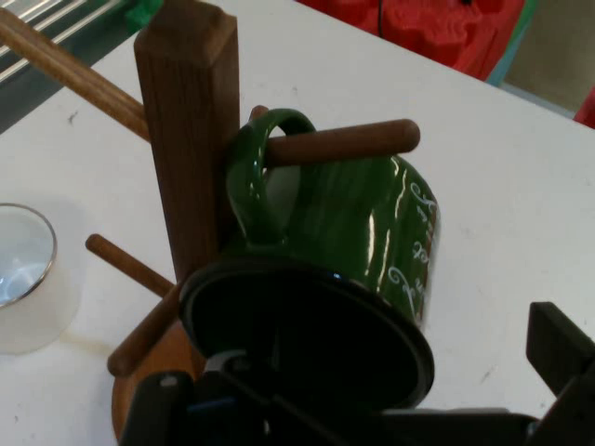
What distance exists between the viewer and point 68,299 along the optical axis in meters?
0.423

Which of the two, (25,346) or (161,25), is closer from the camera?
(161,25)

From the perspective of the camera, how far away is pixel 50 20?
0.706 m

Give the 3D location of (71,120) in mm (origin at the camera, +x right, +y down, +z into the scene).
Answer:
(-227, -102, 567)

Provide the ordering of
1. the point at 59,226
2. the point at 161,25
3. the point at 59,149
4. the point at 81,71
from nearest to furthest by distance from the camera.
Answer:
1. the point at 161,25
2. the point at 81,71
3. the point at 59,226
4. the point at 59,149

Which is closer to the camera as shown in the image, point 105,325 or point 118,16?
point 105,325

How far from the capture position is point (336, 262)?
0.559 feet

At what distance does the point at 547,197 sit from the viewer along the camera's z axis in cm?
54.2

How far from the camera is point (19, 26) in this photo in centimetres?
18.5

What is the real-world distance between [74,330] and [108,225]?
3.95 inches

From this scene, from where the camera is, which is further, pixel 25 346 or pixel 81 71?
pixel 25 346

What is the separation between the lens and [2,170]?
524mm

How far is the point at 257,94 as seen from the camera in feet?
1.995

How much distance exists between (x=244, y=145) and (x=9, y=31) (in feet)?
0.278

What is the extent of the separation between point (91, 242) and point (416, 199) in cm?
16.7

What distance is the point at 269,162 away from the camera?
0.185 metres

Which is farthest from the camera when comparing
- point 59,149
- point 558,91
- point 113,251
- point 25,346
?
point 558,91

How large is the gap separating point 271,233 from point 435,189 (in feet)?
1.290

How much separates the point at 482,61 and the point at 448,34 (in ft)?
0.436

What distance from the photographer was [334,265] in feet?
0.558

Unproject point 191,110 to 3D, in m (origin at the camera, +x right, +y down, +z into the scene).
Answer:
(-0.032, -0.034, 0.170)

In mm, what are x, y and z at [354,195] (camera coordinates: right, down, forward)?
(19, -9, 188)

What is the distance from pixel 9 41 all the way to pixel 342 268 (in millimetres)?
130
